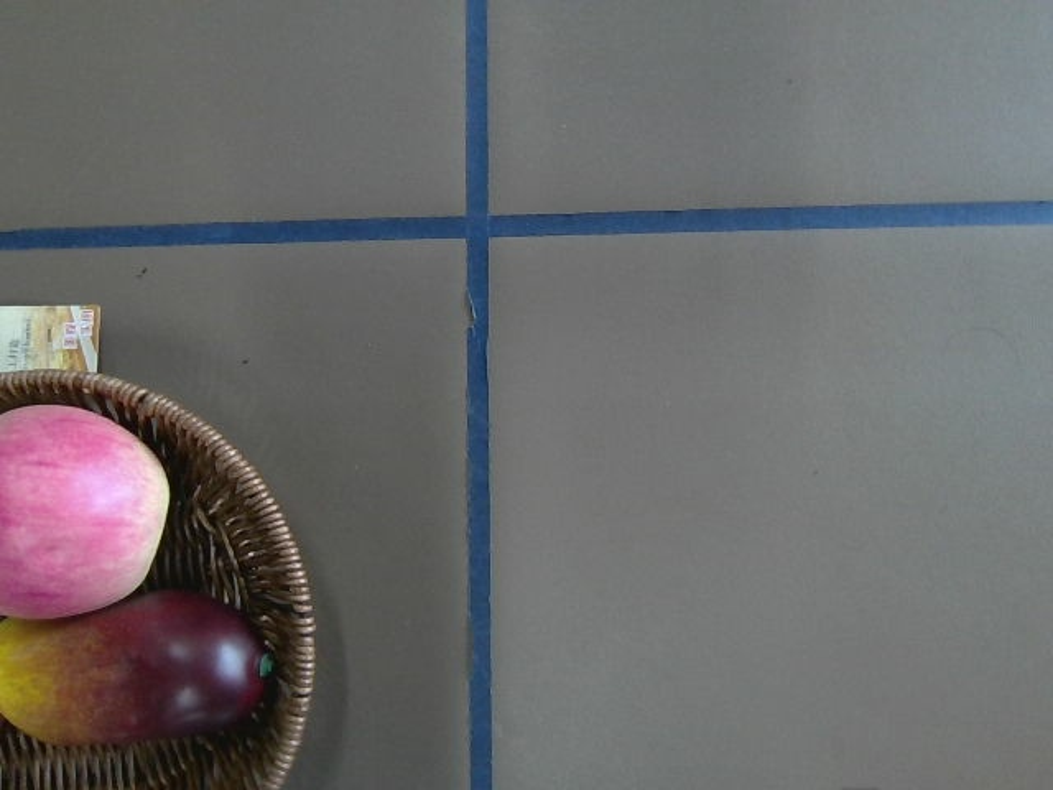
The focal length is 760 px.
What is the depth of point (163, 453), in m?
0.326
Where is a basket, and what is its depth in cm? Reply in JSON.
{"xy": [227, 547], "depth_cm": 33.4}
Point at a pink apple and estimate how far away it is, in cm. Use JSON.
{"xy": [83, 486], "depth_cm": 27.8}
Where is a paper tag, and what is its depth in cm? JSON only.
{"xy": [56, 336], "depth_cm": 35.7}
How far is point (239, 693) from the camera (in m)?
0.308
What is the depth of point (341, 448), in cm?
35.4
